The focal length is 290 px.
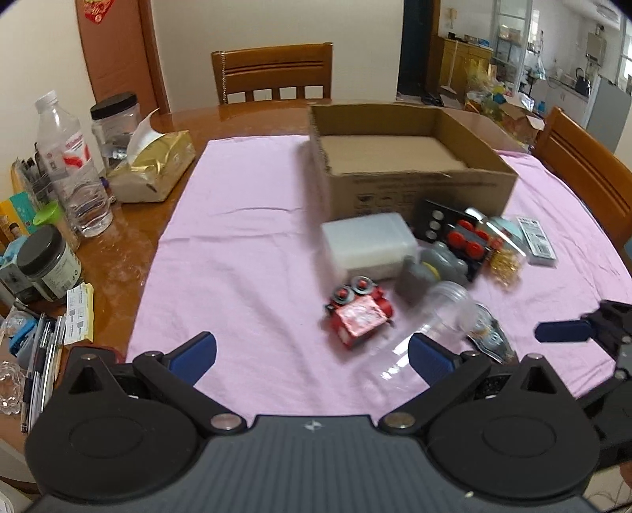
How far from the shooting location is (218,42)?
1562mm

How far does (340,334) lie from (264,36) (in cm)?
214.3

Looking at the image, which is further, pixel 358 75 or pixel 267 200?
pixel 358 75

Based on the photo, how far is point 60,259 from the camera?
243 millimetres

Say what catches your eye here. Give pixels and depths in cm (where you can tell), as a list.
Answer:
- table (130, 245): 32.9 cm
- labelled water bottle (73, 166)
- pink cloth (245, 253): 31.3 cm
- open cardboard box (410, 174): 28.2 cm

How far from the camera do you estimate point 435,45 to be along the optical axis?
9.149 ft

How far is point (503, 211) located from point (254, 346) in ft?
1.160

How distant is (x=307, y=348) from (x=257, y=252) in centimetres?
12.4

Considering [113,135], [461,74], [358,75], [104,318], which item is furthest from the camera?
[461,74]

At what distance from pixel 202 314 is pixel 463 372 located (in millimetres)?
237

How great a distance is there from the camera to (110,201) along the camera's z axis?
393 mm

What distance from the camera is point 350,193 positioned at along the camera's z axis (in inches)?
11.58

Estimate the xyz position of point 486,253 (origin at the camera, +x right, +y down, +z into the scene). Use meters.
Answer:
(0.178, -0.012, 0.262)

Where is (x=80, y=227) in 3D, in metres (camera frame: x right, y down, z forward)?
(-0.334, -0.054, 0.325)

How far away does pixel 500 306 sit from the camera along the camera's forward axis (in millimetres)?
264

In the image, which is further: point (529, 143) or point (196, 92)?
point (529, 143)

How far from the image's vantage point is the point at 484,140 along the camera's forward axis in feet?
1.791

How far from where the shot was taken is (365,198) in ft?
0.988
